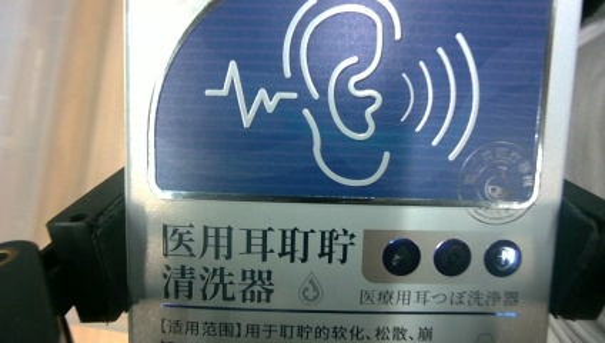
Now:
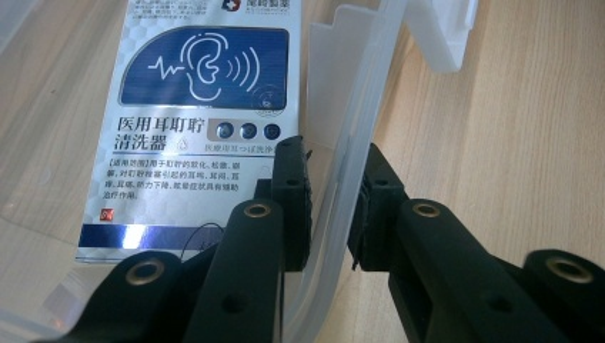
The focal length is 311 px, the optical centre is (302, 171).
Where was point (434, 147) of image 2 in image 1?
hidden
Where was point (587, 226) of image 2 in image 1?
hidden
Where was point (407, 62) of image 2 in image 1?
hidden
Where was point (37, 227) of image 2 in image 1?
hidden
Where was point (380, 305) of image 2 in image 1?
hidden
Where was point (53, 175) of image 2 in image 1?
hidden
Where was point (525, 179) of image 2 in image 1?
hidden
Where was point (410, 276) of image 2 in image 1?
on the gripper
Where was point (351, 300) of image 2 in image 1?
hidden
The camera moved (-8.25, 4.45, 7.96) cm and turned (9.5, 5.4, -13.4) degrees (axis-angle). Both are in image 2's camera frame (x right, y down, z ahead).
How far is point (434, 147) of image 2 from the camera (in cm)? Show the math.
Same point in image 1: hidden, so can't triangulate
Depth by eye: about 17.6 cm
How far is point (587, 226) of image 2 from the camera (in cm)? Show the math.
Same point in image 1: hidden, so can't triangulate
Depth by eye: about 16.6 cm
